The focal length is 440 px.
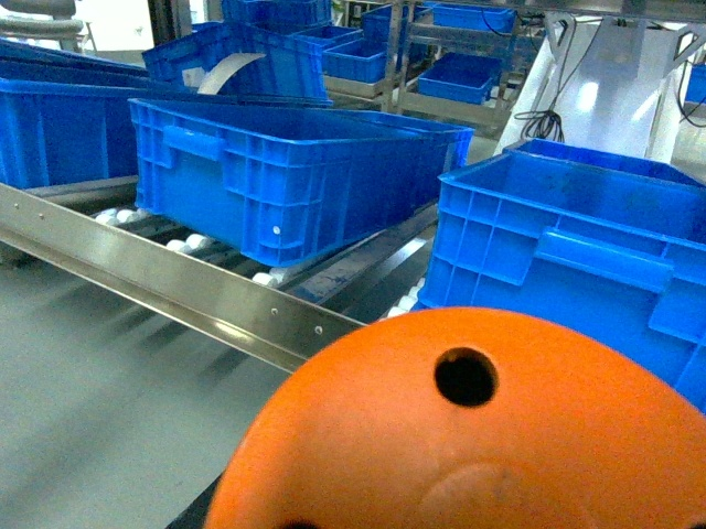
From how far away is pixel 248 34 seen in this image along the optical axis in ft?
3.493

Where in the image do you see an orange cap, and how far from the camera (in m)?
(463, 440), 0.066 m

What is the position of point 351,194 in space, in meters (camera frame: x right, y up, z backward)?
(-0.009, 0.117, -0.652)

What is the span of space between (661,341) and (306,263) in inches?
16.54

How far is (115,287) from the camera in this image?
0.612m

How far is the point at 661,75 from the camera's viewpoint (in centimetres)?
122.3

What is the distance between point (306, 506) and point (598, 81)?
1.533m

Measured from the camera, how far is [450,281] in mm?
454

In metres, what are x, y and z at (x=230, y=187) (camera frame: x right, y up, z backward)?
(-0.165, 0.111, -0.570)

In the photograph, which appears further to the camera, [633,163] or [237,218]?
[633,163]

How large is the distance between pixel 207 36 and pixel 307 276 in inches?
30.14

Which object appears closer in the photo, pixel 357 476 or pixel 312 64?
pixel 357 476

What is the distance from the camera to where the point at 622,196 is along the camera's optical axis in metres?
0.720

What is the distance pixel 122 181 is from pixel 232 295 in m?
0.399

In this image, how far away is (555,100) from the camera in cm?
132.2

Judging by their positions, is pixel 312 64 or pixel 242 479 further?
pixel 312 64

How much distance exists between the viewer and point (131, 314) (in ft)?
3.336

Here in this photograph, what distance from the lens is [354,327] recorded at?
0.449 m
